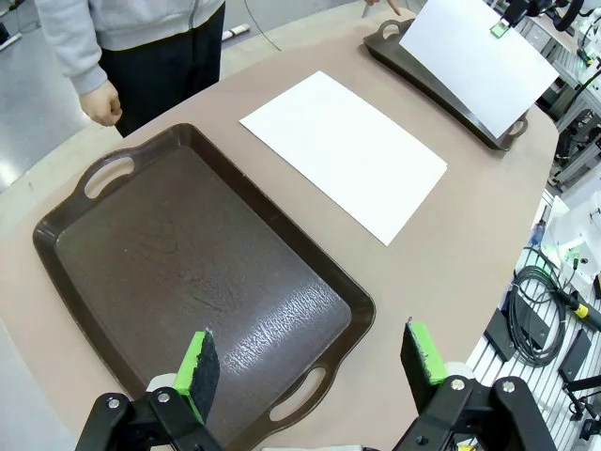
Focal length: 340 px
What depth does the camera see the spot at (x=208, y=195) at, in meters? 0.450 meters
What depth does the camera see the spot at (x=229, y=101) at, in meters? 0.539 meters
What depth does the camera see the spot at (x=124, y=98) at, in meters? 0.673 meters
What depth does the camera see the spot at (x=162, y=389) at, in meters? 0.091 meters
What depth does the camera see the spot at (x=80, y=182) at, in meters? 0.401 meters
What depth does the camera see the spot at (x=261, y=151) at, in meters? 0.504 meters
